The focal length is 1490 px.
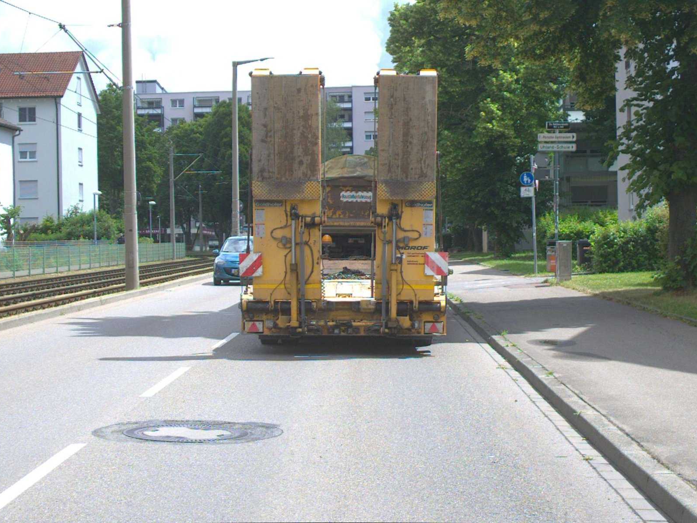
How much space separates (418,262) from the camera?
17.8 meters

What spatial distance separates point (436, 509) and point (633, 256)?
3780cm

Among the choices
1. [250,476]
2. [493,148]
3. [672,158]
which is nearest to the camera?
[250,476]

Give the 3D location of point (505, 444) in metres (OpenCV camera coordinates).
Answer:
(1.14, 1.32, 10.88)

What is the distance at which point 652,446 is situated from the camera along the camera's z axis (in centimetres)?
1003

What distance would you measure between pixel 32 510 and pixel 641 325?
14994mm

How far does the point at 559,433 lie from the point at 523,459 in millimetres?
1426

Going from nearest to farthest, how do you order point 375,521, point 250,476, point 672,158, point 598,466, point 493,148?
point 375,521, point 250,476, point 598,466, point 672,158, point 493,148

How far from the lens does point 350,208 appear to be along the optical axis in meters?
28.9

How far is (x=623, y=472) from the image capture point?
9.69 m

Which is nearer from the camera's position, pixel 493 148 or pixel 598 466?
pixel 598 466

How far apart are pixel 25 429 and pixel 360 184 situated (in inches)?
701

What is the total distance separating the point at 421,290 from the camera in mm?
17882

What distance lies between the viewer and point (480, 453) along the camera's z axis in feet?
33.8

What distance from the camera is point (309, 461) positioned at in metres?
9.97

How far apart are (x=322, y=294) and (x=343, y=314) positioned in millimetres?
455

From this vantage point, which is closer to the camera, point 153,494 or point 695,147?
point 153,494

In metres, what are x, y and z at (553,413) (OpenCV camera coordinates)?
(1.75, 1.29, 12.80)

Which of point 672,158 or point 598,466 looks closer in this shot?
point 598,466

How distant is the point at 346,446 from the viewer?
422 inches

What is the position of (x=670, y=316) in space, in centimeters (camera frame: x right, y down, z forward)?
(506, 86, 2353)

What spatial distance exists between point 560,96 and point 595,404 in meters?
56.0

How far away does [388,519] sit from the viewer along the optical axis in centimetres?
799
